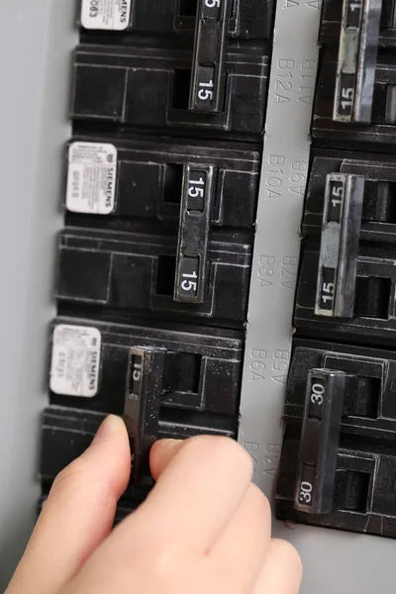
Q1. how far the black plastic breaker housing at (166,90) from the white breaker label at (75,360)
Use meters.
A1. 0.080 m

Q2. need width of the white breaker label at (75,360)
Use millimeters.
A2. 13 mm

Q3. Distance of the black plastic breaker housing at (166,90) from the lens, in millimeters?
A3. 338 mm

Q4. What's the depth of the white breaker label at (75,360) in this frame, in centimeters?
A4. 34.8 cm

